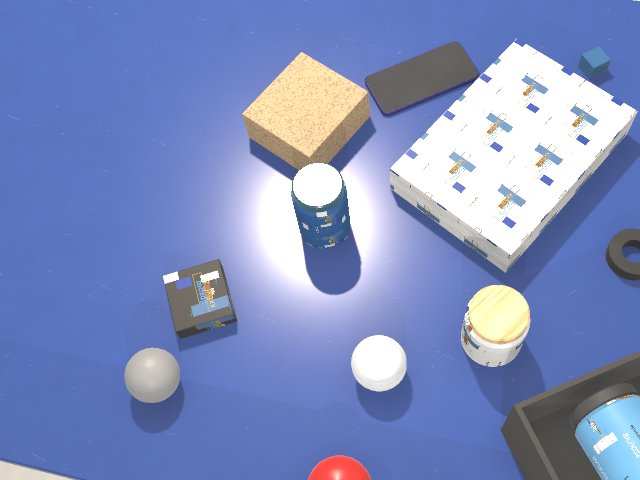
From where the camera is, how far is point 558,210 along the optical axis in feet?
3.459

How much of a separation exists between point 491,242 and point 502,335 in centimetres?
14.3

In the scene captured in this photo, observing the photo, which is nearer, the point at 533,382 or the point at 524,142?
the point at 533,382

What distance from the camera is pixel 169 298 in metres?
1.030

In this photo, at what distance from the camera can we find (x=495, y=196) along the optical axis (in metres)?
1.022

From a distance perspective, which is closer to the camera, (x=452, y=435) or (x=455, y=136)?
(x=452, y=435)

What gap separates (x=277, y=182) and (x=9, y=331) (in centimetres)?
40.9

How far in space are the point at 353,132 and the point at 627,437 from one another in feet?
1.801

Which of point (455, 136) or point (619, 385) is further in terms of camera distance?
point (455, 136)

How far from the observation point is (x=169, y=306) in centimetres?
105.6

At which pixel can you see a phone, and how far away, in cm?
(421, 78), 116.9 cm

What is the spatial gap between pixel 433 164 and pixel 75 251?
1.642ft

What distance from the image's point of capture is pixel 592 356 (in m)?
0.979

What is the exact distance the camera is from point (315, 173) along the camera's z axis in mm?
988

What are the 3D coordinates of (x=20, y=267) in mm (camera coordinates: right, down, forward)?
(-410, 38, 1101)

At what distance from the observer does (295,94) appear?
3.647 ft

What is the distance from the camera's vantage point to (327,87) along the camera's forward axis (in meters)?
1.112

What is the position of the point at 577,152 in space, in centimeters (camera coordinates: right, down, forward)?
(33.3, -11.3, 103.9)

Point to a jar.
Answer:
(495, 325)
